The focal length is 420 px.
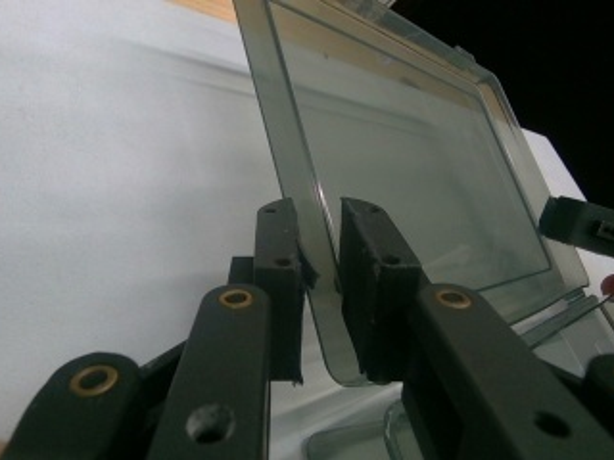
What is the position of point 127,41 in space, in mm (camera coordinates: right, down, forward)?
(-63, -66, 140)

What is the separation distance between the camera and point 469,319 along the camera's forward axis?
0.223ft

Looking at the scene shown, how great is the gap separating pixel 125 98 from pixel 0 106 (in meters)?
0.04

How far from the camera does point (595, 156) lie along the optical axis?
3.178 feet

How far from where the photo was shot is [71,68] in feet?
0.39

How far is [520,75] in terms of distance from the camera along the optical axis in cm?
107.9

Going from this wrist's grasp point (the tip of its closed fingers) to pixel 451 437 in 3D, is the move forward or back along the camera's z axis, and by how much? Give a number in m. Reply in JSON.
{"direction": "back", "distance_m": 0.049}

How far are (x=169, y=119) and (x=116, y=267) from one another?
0.06 metres

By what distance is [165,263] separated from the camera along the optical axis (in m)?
0.11

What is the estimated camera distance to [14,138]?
9.9cm

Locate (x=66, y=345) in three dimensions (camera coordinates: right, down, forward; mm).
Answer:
(-52, 25, 86)

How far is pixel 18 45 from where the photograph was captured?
11.1 centimetres

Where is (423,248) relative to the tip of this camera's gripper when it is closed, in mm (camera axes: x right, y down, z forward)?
(49, 6, 73)

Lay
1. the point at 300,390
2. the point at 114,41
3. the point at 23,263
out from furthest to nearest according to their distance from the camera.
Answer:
1. the point at 114,41
2. the point at 300,390
3. the point at 23,263

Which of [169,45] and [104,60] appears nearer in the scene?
[104,60]

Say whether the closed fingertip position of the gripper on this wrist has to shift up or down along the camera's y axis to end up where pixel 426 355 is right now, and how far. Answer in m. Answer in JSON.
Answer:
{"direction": "down", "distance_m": 0.018}

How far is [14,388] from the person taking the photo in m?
0.08

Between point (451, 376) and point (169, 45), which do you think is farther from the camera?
point (169, 45)

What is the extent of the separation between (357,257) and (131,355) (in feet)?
0.19

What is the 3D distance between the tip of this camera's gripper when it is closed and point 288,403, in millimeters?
47

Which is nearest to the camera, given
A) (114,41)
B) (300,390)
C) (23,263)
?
(23,263)

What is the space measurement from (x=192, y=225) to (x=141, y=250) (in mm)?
19

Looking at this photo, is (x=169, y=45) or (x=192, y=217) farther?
(x=169, y=45)

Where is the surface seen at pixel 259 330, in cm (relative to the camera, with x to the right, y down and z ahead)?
(-0.7, 1.6, 6.5)

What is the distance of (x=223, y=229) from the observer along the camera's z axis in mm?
130

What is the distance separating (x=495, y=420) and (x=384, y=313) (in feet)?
0.09
